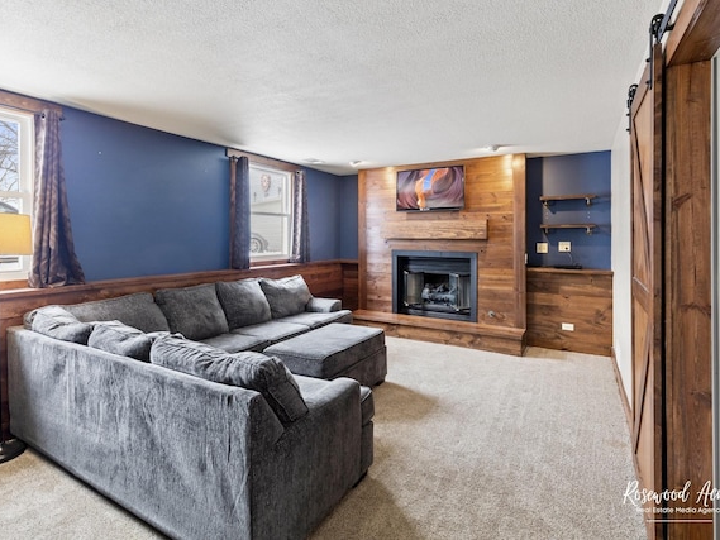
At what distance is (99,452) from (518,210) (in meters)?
4.47

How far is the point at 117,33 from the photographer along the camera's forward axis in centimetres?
194

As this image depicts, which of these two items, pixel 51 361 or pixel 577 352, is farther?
pixel 577 352

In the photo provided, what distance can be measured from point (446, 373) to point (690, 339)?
2547 millimetres

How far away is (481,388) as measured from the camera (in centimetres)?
346

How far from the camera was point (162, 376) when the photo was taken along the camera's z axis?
1.65m

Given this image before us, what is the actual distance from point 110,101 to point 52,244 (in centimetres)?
112

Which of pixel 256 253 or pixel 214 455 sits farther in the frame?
pixel 256 253

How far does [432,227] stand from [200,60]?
3.56 meters

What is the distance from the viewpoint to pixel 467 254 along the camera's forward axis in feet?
16.5

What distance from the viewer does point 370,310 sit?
18.9 feet

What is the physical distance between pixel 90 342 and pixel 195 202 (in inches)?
88.7

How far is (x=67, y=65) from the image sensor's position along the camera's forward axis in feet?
7.50

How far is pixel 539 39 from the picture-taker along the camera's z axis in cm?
203

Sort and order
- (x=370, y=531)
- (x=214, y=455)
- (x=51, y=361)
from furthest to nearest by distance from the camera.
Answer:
(x=51, y=361) > (x=370, y=531) > (x=214, y=455)

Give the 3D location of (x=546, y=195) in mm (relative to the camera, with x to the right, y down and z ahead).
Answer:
(2236, -899, 4749)

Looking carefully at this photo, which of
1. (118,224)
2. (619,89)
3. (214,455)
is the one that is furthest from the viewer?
(118,224)

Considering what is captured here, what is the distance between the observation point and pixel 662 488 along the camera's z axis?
1545mm

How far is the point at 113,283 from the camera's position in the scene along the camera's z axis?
3.22 m

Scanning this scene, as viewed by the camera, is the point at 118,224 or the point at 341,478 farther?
the point at 118,224

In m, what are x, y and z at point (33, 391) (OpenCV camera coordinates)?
(-1.93, 0.72, 2.31)

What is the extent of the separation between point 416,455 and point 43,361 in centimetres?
222

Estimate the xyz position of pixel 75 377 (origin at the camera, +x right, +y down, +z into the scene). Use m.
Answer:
(-1.47, 0.55, 2.02)
